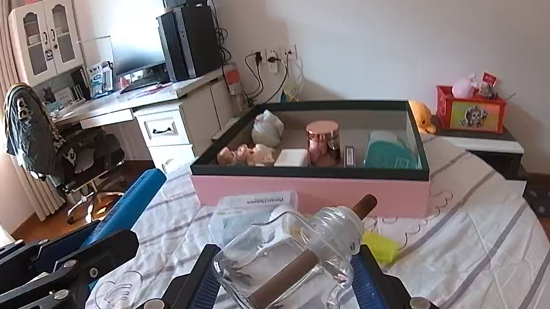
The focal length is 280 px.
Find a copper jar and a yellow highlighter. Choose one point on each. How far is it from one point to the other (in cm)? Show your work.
Copper jar: pixel (324, 134), depth ≈ 36.0 cm
Yellow highlighter: pixel (385, 248), depth ≈ 23.2 cm
Gap across the image ≈ 12.4 cm
Depth gap = 36.0 - 23.2 = 12.8 cm
Straight-line distance = √(gap across the image² + depth gap²) = √(12.4² + 12.8²) = 17.8 cm
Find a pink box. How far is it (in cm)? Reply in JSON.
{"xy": [400, 190], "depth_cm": 26.4}
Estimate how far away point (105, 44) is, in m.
1.655
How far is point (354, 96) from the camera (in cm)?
138.2
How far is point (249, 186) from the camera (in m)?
0.316
